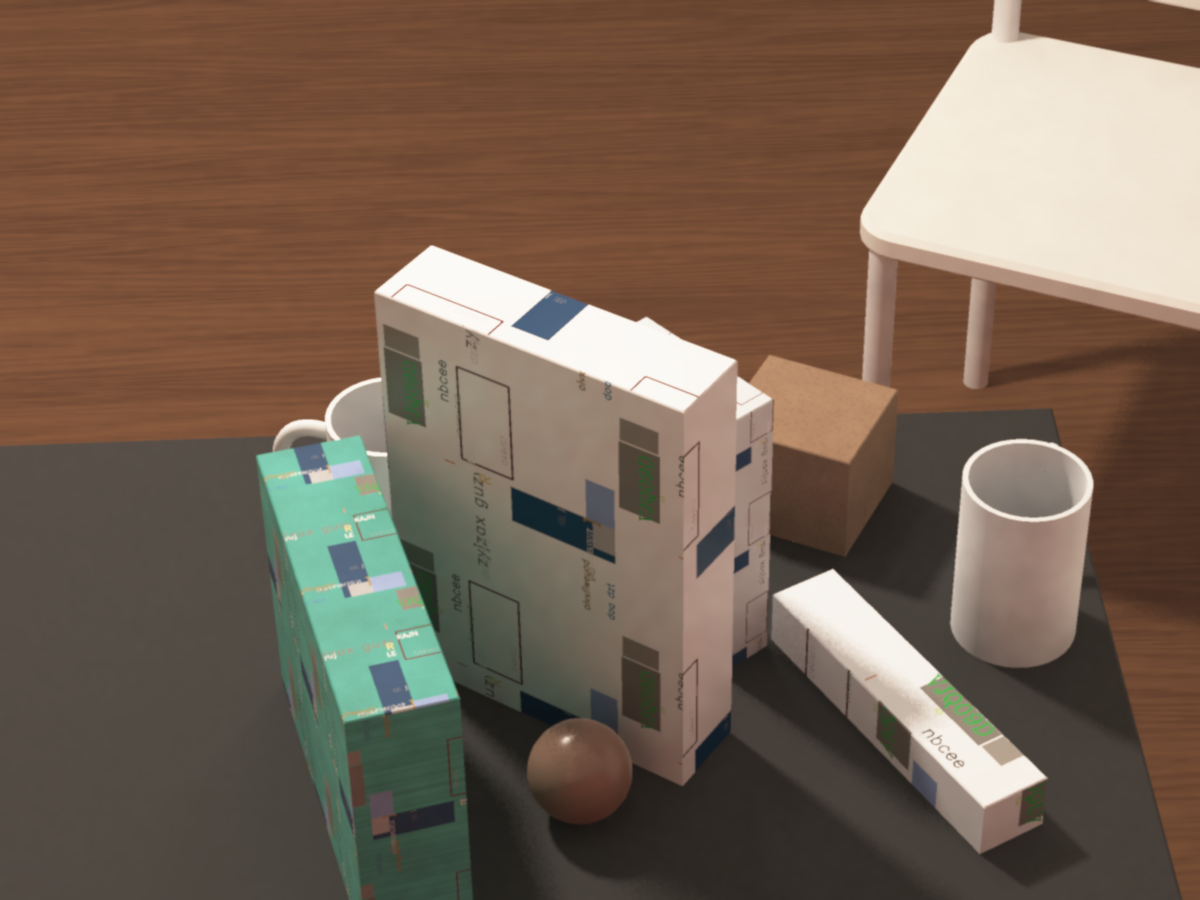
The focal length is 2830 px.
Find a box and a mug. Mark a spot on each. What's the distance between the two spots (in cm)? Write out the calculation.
Box: pixel (826, 452), depth ≈ 167.0 cm
Mug: pixel (1020, 556), depth ≈ 157.8 cm
Difference in the image plane ≈ 11.6 cm
Depth difference = 167.0 - 157.8 = 9.2 cm
Total distance = √(difference in the image plane² + depth difference²) = √(11.6² + 9.2²) = 14.8 cm
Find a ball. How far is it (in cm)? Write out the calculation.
Position in the image: (579, 771)
Opposite edges: (542, 734), (616, 808)
Apparent size = √((616 - 542)² + (808 - 734)²) = 105 px
Physical size ≈ 5.6 cm
Distance from the camera = focal length · physical size / apparent size = 2830 · 5.6 / 105 = 150.9 cm
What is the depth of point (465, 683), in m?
1.622
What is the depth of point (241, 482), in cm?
177.2
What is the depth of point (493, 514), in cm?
152.4
